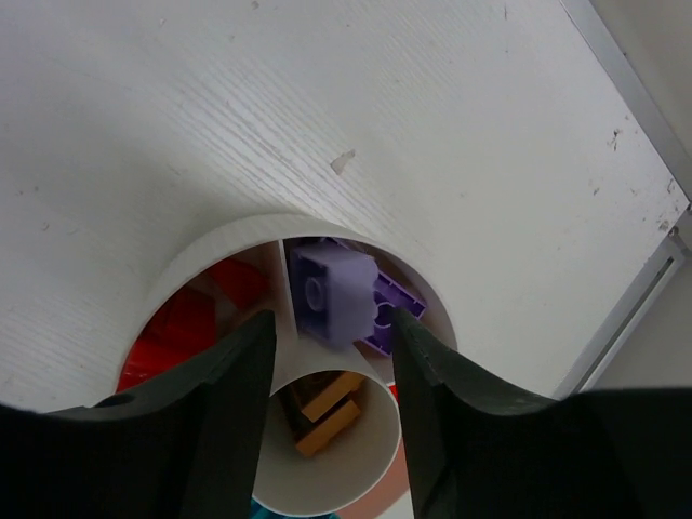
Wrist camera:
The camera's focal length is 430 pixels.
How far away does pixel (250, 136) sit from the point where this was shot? 23.4 centimeters
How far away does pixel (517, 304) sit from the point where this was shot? 32.7 centimeters
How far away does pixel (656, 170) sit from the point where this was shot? 34.5 centimeters
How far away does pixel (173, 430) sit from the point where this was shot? 6.1 centimeters
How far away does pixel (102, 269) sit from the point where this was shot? 22.5 centimeters
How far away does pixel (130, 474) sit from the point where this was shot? 5.4 centimeters
